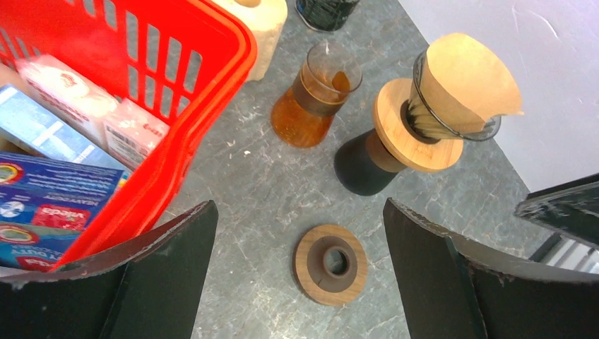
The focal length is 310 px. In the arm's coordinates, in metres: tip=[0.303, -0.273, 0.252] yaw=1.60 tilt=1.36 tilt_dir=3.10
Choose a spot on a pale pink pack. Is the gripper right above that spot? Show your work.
Pale pink pack: at (135, 130)
Going straight down, the gripper lands at: (232, 275)
Error right in the image ~ -0.107 m
Error up in the image ~ 0.093 m
Image right, in the arm's axes = (cos(yaw), sin(yaw)) = (cos(1.60), sin(1.60)) = (-0.029, 1.000)
Image up, in the arm's axes = (-sin(yaw), cos(yaw)) = (-1.000, -0.029)
Move = error right * image right + error up * image up = -0.107 * (-0.029, 1.000) + 0.093 * (-1.000, -0.029) = (-0.090, -0.110) m
Target = tip + move = (0.303, -0.273) + (-0.090, -0.110) = (0.213, -0.383) m
Distance to move = sqrt((-0.090)**2 + (-0.110)**2) = 0.142 m
Lined up (within 0.02 m)? 0.142 >= 0.02, so no
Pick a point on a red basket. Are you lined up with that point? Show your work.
Red basket: at (71, 30)
Going straight down, the gripper lands at: (232, 275)
Error right in the image ~ -0.159 m
Error up in the image ~ 0.146 m
Image right, in the arm's axes = (cos(yaw), sin(yaw)) = (cos(1.60), sin(1.60)) = (-0.029, 1.000)
Image up, in the arm's axes = (-sin(yaw), cos(yaw)) = (-1.000, -0.029)
Move = error right * image right + error up * image up = -0.159 * (-0.029, 1.000) + 0.146 * (-1.000, -0.029) = (-0.141, -0.163) m
Target = tip + move = (0.303, -0.273) + (-0.141, -0.163) = (0.162, -0.436) m
Distance to move = sqrt((-0.141)**2 + (-0.163)**2) = 0.216 m
Lined up (within 0.02 m)? 0.216 >= 0.02, so no
